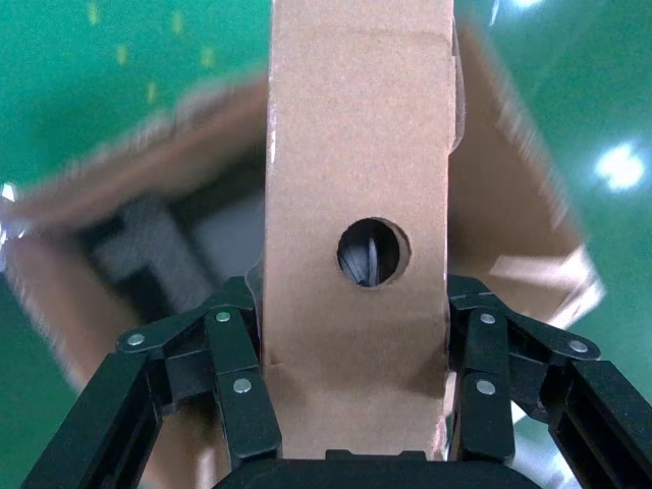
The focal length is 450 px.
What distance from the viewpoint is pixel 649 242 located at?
66.7cm

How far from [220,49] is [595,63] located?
0.520 m

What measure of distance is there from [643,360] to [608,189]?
273mm

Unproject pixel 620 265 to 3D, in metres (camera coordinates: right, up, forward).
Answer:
(0.444, -0.032, 0.662)

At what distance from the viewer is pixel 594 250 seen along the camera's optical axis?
0.652 m

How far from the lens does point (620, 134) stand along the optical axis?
64.4cm

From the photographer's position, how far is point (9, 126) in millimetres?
505

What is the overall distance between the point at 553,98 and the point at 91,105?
23.81 inches

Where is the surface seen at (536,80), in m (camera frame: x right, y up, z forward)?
(0.292, 0.227, 0.615)

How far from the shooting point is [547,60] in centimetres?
61.7

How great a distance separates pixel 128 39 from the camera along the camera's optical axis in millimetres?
521

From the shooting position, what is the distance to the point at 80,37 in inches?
20.16

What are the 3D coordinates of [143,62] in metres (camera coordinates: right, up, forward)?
(-0.216, 0.215, 0.526)

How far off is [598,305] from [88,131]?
73.5cm

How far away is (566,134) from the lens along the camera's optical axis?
24.77 inches

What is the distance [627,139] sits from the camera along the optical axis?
0.646 meters

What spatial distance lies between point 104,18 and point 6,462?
21.00 inches

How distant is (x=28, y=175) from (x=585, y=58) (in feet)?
2.440
